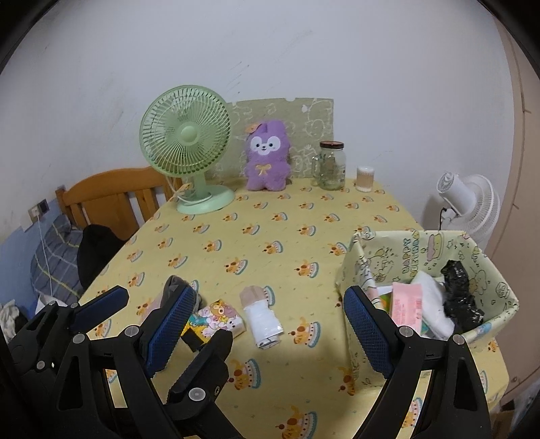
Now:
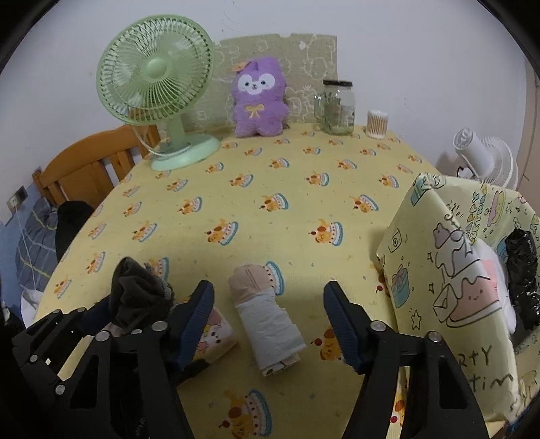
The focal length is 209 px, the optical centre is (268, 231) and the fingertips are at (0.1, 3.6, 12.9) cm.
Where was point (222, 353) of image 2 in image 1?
[235, 334]
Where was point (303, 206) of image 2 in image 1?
[293, 251]
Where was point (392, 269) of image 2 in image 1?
[342, 292]
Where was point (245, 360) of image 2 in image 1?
[248, 340]
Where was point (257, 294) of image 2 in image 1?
[257, 302]
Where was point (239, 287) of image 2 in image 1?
[246, 298]
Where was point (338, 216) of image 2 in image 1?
[317, 258]
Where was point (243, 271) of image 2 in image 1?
[249, 289]
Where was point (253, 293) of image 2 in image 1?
[254, 301]
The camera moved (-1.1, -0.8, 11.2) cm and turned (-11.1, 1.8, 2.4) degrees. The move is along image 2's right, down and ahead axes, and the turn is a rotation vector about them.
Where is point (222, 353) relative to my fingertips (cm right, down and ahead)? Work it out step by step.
Same point in image 1: (235, 334)
Lens distortion: large, but it has little effect on this depth
Without the rotation = (235, 334) rotated by (11.1, -1.8, -2.4) degrees = (234, 289)
Parallax in y = 289 − 353 = -64 px
Pixels from centre = 289 − 231 = 58 px
Depth = (focal length × move down − pixels from centre × move ahead) / parallax = (209 × (-0.8) − 58 × 11.2) / (-64) = (-167.2 − 649.6) / (-64) = -816.8 / (-64) = 12.8 cm
Right of the camera ≈ -3.3 cm
Down from the camera ≈ 8.6 cm
Offset = (right, down, depth) − fingertips = (-3.3, 8.6, 12.8) − (0.1, 3.6, 12.9) = (-3.4, 5.0, -0.1) cm
Between the fingers? no
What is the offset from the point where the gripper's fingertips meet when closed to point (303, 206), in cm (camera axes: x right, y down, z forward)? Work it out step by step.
Same point in image 1: (293, 251)
Lens distortion: small
Without the rotation = (293, 251) rotated by (11.1, -1.8, -2.4) degrees = (286, 209)
Parallax in x = 286 − 303 = -17 px
Pixels from centre = 286 − 268 = 18 px
Depth = (focal length × move right − pixels from centre × move ahead) / parallax = (209 × (-1.1) − 18 × 11.2) / (-17) = (-229.9 − 201.6) / (-17) = -431.5 / (-17) = 25.4 cm
Right of the camera ≈ 4.4 cm
Down from the camera ≈ -3.1 cm
Offset = (right, down, depth) − fingertips = (4.4, -3.1, 25.4) − (0.1, 3.6, 12.9) = (4.3, -6.7, 12.5) cm
Between the fingers? no
